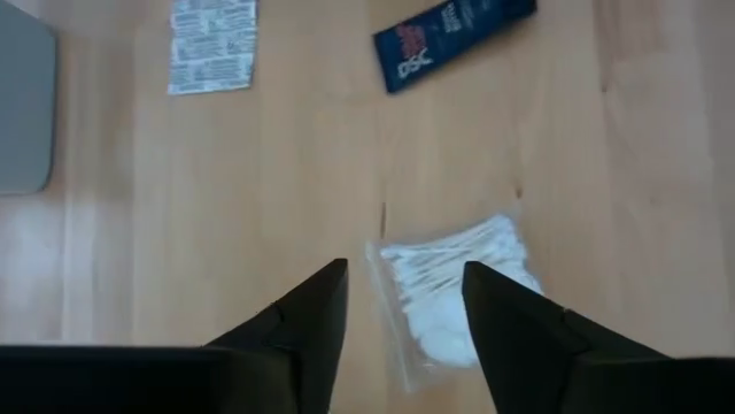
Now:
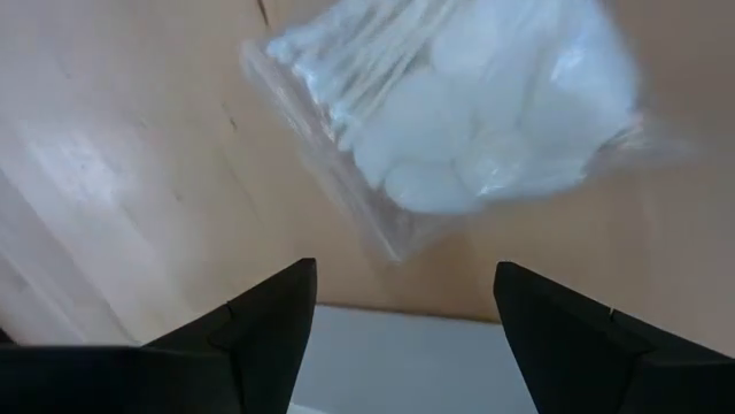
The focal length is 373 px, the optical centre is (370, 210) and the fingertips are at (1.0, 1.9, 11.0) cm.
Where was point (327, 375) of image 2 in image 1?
out of view
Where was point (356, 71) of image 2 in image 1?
[427, 277]
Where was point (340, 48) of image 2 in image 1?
[421, 264]
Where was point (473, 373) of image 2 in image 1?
out of view
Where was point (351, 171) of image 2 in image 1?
[403, 327]
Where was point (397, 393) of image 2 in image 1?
out of view
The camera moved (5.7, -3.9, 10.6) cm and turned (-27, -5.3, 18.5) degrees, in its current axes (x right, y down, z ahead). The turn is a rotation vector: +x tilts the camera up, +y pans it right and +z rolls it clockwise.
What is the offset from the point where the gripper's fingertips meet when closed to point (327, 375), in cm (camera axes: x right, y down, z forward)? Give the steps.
Same point in image 1: out of view, so can't triangulate
Depth by eye ≈ 15.3 cm
Right of the camera = (x − centre x) × depth ÷ focal length = (327 − 370) × 15.3 ÷ 373 = -1.8 cm
Down from the camera = (y − centre y) × depth ÷ focal length = (375 − 210) × 15.3 ÷ 373 = 6.8 cm
Offset = (right, down, depth) − fingertips = (-1.8, 6.8, 15.3) − (1.0, 1.9, 11.0) = (-2.8, 4.9, 4.3) cm
Between the fingers? no
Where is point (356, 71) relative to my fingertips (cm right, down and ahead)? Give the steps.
Same point in image 1: (427, 277)
Lens distortion: small
With the camera's turn undone = (427, 277) rotated by (27, 5.3, -18.5) degrees = (456, 70)
Disparity in x = 456 − 356 = 100 px
Pixels from centre = 456 − 370 = 86 px
Depth = (focal length × move right − pixels from centre × move ahead) ÷ disparity = (373 × 5.7 − 86 × 10.6) ÷ 100 = (2126.1 − 911.6) ÷ 100 = 1214.5 ÷ 100 = 12.1 cm
Right of the camera = (x − centre x) × depth ÷ focal length = (356 − 370) × 12.1 ÷ 373 = -0.5 cm
Down from the camera = (y − centre y) × depth ÷ focal length = (71 − 210) × 12.1 ÷ 373 = -4.5 cm
Offset = (right, down, depth) − fingertips = (-0.5, -4.5, 12.1) − (1.0, 1.9, 11.0) = (-1.5, -6.4, 1.1) cm
Between the fingers? no
